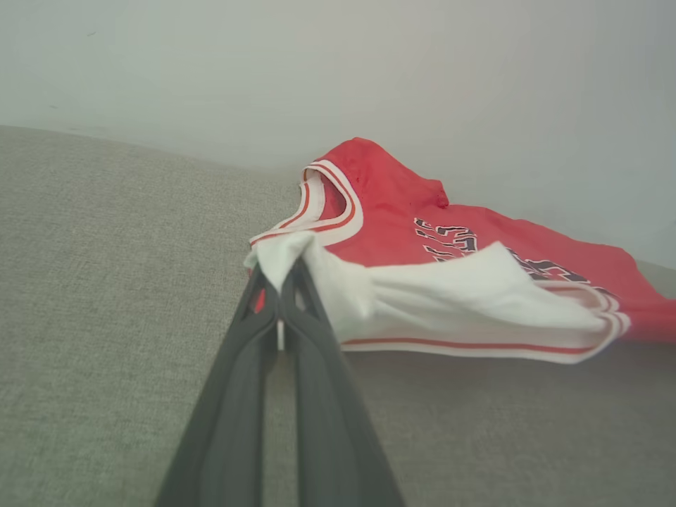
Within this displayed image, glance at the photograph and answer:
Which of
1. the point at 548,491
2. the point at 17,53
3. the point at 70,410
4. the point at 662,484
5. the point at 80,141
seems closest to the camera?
the point at 70,410

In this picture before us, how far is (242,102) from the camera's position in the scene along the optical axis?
474 mm

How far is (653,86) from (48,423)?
0.777 metres

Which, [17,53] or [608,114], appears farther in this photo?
[608,114]

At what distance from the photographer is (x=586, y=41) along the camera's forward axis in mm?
483

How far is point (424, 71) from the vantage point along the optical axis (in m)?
0.480

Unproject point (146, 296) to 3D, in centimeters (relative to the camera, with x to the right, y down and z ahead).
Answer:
(-11.2, 2.5, 19.1)

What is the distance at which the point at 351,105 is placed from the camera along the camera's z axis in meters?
0.496

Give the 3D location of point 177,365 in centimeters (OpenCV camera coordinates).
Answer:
(-8.2, 5.7, 17.0)

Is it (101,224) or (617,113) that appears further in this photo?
(617,113)

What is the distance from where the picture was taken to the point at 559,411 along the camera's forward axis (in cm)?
23.2

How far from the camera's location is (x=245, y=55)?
0.436m

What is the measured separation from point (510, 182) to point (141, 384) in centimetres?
61.9

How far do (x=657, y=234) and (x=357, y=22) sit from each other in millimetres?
714

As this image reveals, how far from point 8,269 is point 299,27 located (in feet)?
1.361

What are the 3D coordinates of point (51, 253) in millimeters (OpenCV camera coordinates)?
(-176, 1, 190)

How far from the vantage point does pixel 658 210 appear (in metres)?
0.685

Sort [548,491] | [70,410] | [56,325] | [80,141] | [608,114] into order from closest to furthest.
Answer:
[70,410]
[56,325]
[548,491]
[80,141]
[608,114]

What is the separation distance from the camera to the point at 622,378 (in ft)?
0.909

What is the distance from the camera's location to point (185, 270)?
21.6cm

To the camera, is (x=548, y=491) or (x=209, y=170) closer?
(x=548, y=491)

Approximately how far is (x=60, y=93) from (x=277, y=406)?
1.797ft

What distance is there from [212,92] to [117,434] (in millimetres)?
451
